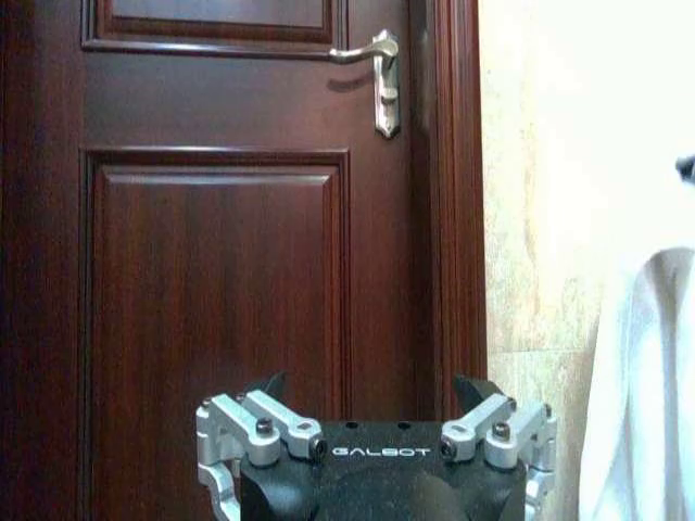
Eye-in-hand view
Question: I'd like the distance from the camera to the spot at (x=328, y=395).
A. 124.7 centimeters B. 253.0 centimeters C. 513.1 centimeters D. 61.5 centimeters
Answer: D

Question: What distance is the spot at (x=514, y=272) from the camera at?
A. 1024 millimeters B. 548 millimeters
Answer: B

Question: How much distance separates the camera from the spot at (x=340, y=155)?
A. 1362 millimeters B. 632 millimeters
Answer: B

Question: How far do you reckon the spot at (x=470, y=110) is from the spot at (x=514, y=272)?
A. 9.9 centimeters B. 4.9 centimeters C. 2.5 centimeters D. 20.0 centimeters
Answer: D

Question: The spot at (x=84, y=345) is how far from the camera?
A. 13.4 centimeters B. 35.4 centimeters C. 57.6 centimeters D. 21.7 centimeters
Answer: C

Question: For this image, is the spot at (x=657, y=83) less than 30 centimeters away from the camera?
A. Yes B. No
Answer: B

